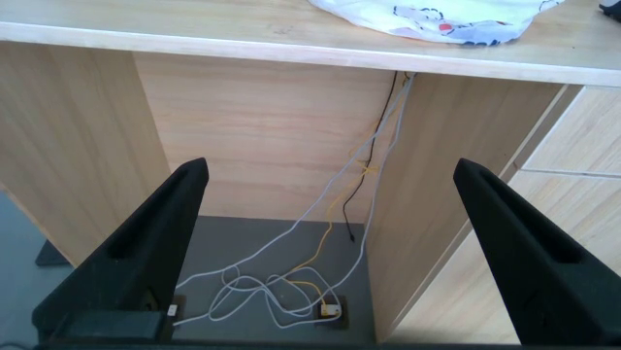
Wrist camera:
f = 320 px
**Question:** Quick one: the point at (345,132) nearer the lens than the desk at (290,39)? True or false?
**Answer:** False

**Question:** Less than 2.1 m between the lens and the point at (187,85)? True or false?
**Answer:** True

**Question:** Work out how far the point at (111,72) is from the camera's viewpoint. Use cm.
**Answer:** 79.1 cm

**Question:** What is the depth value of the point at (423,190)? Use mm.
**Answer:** 787 mm

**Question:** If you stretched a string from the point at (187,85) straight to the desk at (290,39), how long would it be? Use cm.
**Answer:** 68.3 cm

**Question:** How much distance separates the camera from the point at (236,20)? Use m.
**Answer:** 0.380 m

